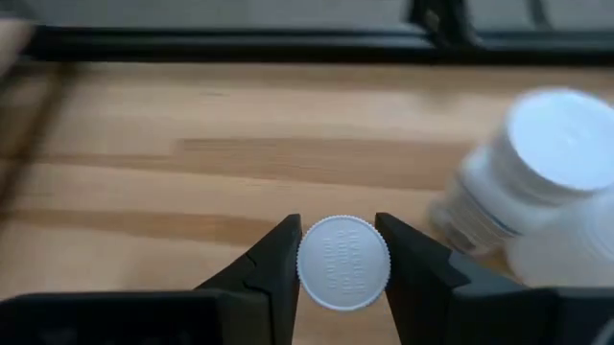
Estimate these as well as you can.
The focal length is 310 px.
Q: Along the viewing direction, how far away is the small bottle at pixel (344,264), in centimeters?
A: Along the camera's viewing axis, the small bottle at pixel (344,264) is 8.4 centimeters out.
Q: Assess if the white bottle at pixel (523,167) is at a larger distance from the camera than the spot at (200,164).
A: no
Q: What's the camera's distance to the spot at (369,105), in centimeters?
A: The depth of the spot at (369,105) is 21.6 centimeters.
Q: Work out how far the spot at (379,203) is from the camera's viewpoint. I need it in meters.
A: From the lens, the spot at (379,203) is about 0.185 meters away.
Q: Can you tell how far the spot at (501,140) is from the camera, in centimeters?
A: Along the camera's viewing axis, the spot at (501,140) is 11.1 centimeters out.
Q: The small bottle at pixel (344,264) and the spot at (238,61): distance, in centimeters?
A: In the real scene, the small bottle at pixel (344,264) and the spot at (238,61) are separated by 20.7 centimeters, point to point.
